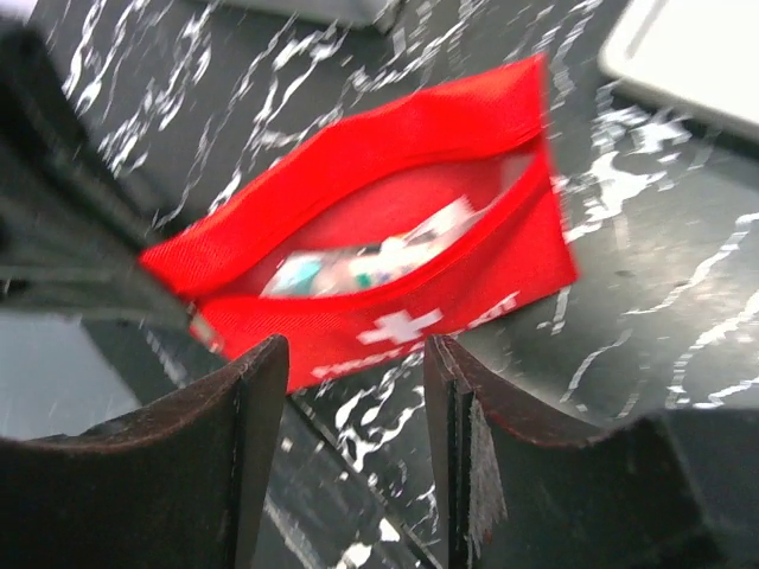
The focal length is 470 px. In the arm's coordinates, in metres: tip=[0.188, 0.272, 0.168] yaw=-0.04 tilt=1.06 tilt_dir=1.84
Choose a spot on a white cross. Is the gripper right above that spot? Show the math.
White cross: at (396, 326)
Where the gripper would land: (477, 338)
Gap right in the picture ≈ -0.013 m
Gap up in the picture ≈ 0.005 m
Picture right, in the arm's axes = (cos(yaw), sin(yaw)) = (cos(-0.04), sin(-0.04)) = (0.999, -0.040)
Picture up, in the arm's axes = (-sin(yaw), cos(yaw)) = (0.040, 0.999)
Move = gap right · picture right + gap up · picture up = -0.013 · (0.999, -0.040) + 0.005 · (0.040, 0.999) = (-0.013, 0.006) m
Target = tip + move = (0.188, 0.272) + (-0.013, 0.006) = (0.175, 0.278) m
Distance to move = √((-0.013)² + 0.006²) = 0.014 m
Lined up (within 0.02 m)? 0.014 < 0.02, so yes
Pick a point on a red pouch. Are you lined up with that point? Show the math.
Red pouch: at (391, 165)
Where the gripper would land: (477, 338)
Gap right in the picture ≈ -0.009 m
Gap up in the picture ≈ 0.076 m
Picture right, in the arm's axes = (cos(yaw), sin(yaw)) = (cos(-0.04), sin(-0.04)) = (0.999, -0.040)
Picture up, in the arm's axes = (-sin(yaw), cos(yaw)) = (0.040, 0.999)
Move = gap right · picture right + gap up · picture up = -0.009 · (0.999, -0.040) + 0.076 · (0.040, 0.999) = (-0.006, 0.076) m
Target = tip + move = (0.188, 0.272) + (-0.006, 0.076) = (0.182, 0.348) m
Distance to move = √((-0.006)² + 0.076²) = 0.076 m
Lined up (within 0.02 m)? 0.076 ≥ 0.02, so no
